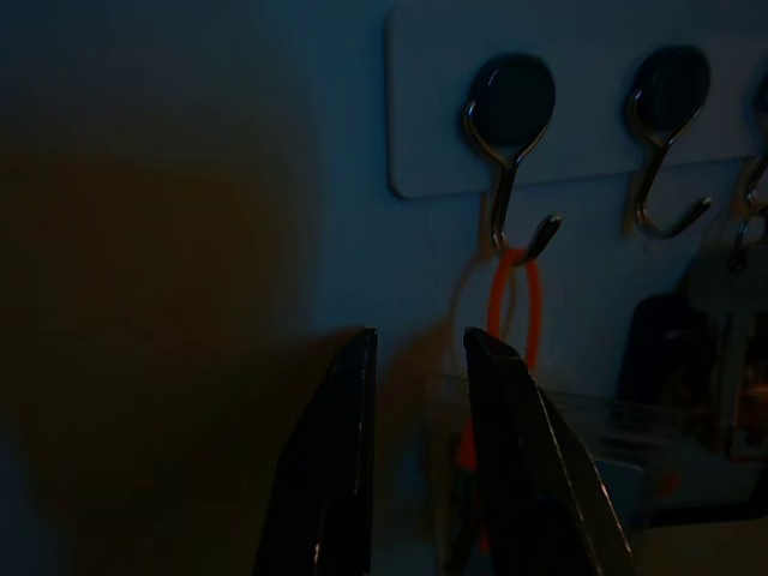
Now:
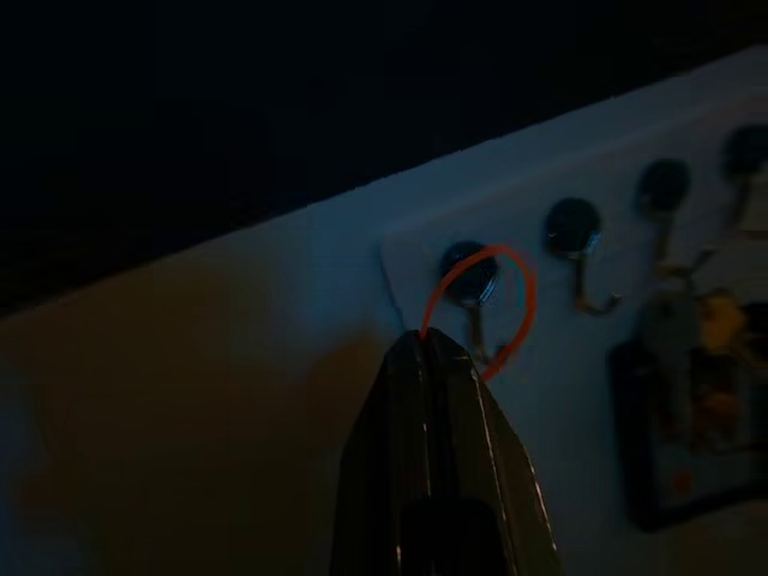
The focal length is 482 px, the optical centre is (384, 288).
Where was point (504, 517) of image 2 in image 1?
on the gripper
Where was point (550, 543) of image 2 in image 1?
on the gripper
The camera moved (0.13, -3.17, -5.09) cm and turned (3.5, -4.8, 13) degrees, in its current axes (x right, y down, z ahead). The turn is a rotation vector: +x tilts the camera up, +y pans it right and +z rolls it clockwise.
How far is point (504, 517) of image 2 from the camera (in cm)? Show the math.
Match in image 1: it moves with the camera, so can't triangulate
Estimated depth ≈ 6.3 cm
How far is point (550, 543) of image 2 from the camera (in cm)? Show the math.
Match in image 1: it moves with the camera, so can't triangulate
Estimated depth ≈ 6.2 cm
